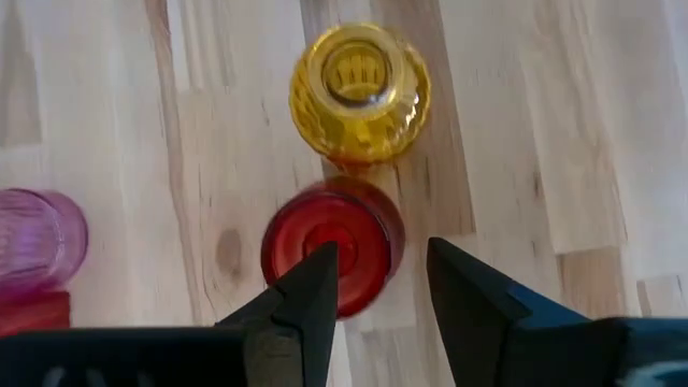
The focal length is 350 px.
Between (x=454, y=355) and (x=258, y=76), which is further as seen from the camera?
(x=258, y=76)

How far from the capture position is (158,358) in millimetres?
36

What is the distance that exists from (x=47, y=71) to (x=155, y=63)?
7.5cm

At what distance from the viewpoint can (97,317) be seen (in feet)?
0.730

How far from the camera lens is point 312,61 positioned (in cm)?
12.7

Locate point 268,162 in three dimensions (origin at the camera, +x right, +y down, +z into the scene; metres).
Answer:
(-0.052, -0.021, 0.221)

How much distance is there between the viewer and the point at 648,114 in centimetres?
20.9

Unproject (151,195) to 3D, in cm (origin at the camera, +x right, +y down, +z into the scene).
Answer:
(-12.9, 0.0, 22.4)

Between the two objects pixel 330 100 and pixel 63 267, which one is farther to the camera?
pixel 63 267

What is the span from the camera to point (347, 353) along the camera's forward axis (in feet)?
0.698

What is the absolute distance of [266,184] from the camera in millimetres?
221

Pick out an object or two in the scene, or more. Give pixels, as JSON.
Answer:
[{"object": "red vase", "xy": [361, 257]}]

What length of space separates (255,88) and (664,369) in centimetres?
22.7

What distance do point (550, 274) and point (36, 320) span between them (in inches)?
11.94

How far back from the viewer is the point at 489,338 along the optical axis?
0.068 m

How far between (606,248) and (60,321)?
337 mm

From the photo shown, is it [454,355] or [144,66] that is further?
[144,66]

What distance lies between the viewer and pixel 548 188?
0.211 m
